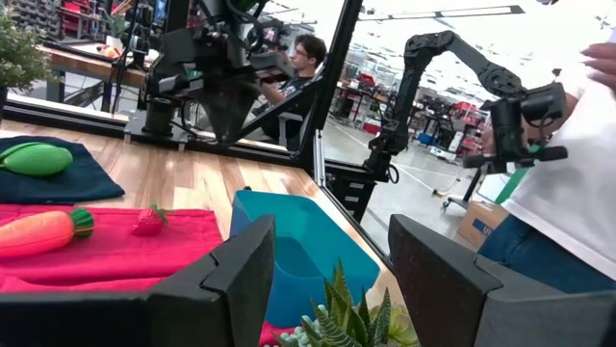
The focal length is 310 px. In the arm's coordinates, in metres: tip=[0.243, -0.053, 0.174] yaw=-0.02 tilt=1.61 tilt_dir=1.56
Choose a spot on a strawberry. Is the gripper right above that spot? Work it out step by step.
Strawberry: pixel (150, 223)
Spot straight below the gripper: below the image
Gap right in the image ~ -0.167 m
Gap up in the image ~ 0.254 m
Image right, in the arm's axes = (cos(yaw), sin(yaw)) = (cos(-0.02), sin(-0.02)) = (1.000, -0.020)
Image up, in the arm's axes = (-sin(yaw), cos(yaw)) = (0.020, 1.000)
Move = gap right * image right + gap up * image up = -0.167 * (1.000, -0.020) + 0.254 * (0.020, 1.000) = (-0.162, 0.257) m
New position = tip + move = (0.243, -0.053) + (-0.162, 0.257) = (0.081, 0.204) m
Length of the move = sqrt((-0.162)**2 + 0.257**2) = 0.304 m
Lined up (within 0.02 m)? 0.304 >= 0.02, so no
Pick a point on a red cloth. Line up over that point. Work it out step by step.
Red cloth: pixel (116, 260)
Spot straight below the gripper: below the image
Gap right in the image ~ -0.169 m
Gap up in the image ~ 0.186 m
Image right, in the arm's axes = (cos(yaw), sin(yaw)) = (cos(-0.02), sin(-0.02)) = (1.000, -0.020)
Image up, in the arm's axes = (-sin(yaw), cos(yaw)) = (0.020, 1.000)
Move = gap right * image right + gap up * image up = -0.169 * (1.000, -0.020) + 0.186 * (0.020, 1.000) = (-0.165, 0.189) m
New position = tip + move = (0.243, -0.053) + (-0.165, 0.189) = (0.078, 0.136) m
Length of the move = sqrt((-0.165)**2 + 0.189**2) = 0.251 m
Already lined up (within 0.02 m)? 0.251 >= 0.02, so no
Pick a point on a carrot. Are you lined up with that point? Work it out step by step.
Carrot: pixel (39, 232)
Spot straight below the gripper: below the image
Gap right in the image ~ -0.237 m
Gap up in the image ~ 0.172 m
Image right, in the arm's axes = (cos(yaw), sin(yaw)) = (cos(-0.02), sin(-0.02)) = (1.000, -0.020)
Image up, in the arm's axes = (-sin(yaw), cos(yaw)) = (0.020, 1.000)
Move = gap right * image right + gap up * image up = -0.237 * (1.000, -0.020) + 0.172 * (0.020, 1.000) = (-0.234, 0.177) m
New position = tip + move = (0.243, -0.053) + (-0.234, 0.177) = (0.009, 0.124) m
Length of the move = sqrt((-0.234)**2 + 0.177**2) = 0.293 m
Lined up (within 0.02 m)? 0.293 >= 0.02, so no
